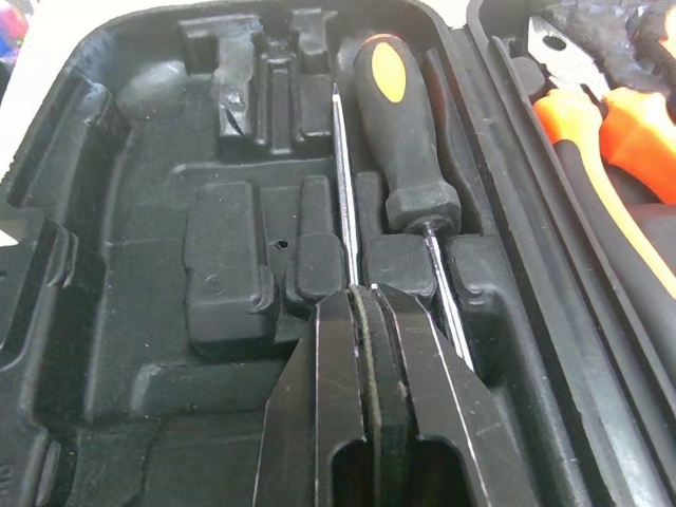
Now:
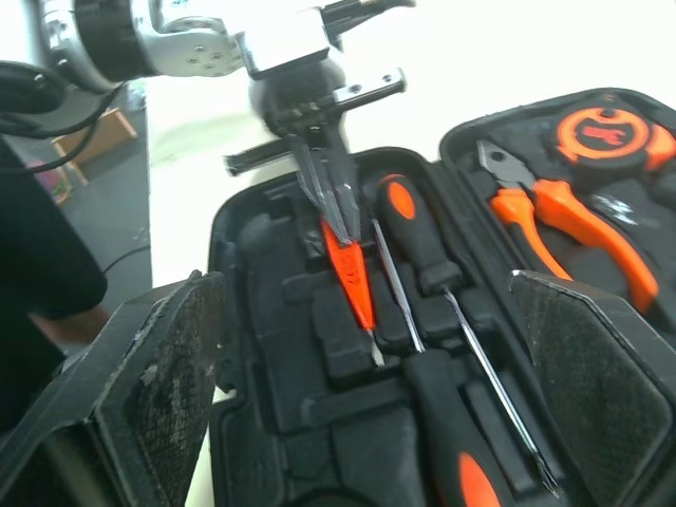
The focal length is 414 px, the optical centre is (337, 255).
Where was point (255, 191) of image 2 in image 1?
[162, 17]
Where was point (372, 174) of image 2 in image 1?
[356, 34]
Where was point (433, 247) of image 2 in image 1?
[422, 155]
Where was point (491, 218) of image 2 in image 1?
[531, 125]
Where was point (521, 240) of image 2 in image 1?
[574, 168]
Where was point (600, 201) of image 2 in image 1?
out of view
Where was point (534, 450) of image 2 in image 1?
out of view
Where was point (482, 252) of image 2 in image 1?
[502, 178]
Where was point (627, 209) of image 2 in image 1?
out of view
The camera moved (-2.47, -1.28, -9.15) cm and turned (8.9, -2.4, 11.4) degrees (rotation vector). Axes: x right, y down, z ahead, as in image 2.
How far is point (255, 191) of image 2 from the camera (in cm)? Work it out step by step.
Match in image 1: (162, 17)
Lens distortion: small
With the camera's turn undone = (162, 17) rotated by (-8.9, 2.4, -11.4) degrees = (159, 132)
Parallax in x = 159 - 255 = -96 px
Pixels from centre = 159 - 337 = -178 px
Depth = (focal length * move right - pixels from centre * move ahead) / parallax = (414 * (-2.47) - (-178) * (-9.15)) / (-96) = (-1022.58 - 1628.7) / (-96) = -2651.28 / (-96) = 27.6 cm
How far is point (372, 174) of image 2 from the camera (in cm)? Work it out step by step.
Match in image 1: (356, 34)
Lens distortion: small
With the camera's turn undone = (356, 34) rotated by (-8.9, 2.4, -11.4) degrees = (336, 109)
Parallax in y = 109 - 174 = -65 px
Pixels from centre = 109 - 255 = -146 px
Depth = (focal length * move down - pixels from centre * move ahead) / parallax = (414 * (-1.28) - (-146) * (-9.15)) / (-65) = (-529.92 - 1335.9) / (-65) = -1865.82 / (-65) = 28.7 cm
